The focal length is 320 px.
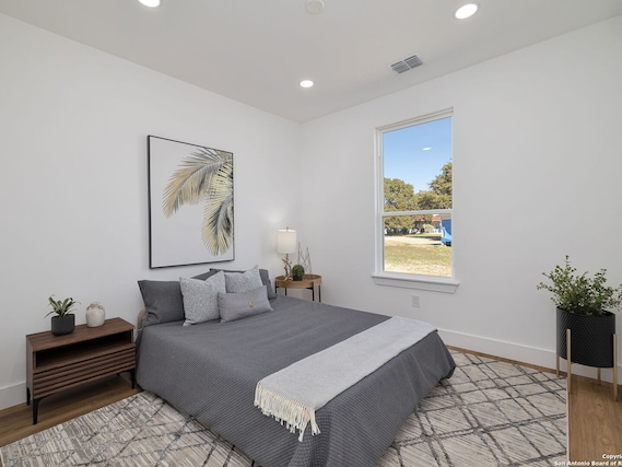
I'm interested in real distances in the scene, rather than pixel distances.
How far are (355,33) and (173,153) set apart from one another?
2.01 meters

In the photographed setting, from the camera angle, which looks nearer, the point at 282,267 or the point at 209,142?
the point at 209,142

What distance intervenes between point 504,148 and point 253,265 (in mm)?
2994

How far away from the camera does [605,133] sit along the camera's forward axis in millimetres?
2616

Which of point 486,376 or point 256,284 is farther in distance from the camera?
point 256,284

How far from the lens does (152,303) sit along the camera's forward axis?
2682 mm

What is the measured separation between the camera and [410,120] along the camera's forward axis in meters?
3.70

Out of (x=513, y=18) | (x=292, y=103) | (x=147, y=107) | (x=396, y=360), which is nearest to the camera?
(x=396, y=360)

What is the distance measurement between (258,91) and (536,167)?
2886 mm

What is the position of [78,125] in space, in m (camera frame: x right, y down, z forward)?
(-1.93, -0.90, 2.54)

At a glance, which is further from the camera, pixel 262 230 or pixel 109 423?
pixel 262 230

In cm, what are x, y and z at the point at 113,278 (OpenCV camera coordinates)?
(-176, 40, 273)

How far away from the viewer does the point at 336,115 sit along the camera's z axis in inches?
170

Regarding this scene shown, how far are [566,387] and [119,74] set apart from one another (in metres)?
4.56

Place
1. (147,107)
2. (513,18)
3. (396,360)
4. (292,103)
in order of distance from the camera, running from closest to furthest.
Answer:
1. (396,360)
2. (513,18)
3. (147,107)
4. (292,103)

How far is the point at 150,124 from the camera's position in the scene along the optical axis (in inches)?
118

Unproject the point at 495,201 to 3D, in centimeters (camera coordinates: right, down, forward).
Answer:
(177, -31, 312)

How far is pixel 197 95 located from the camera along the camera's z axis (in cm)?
340

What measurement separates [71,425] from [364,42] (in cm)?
359

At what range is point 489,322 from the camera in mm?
3178

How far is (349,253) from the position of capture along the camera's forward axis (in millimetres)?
4204

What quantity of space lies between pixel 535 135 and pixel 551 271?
1219 millimetres

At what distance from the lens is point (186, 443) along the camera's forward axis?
6.12 ft
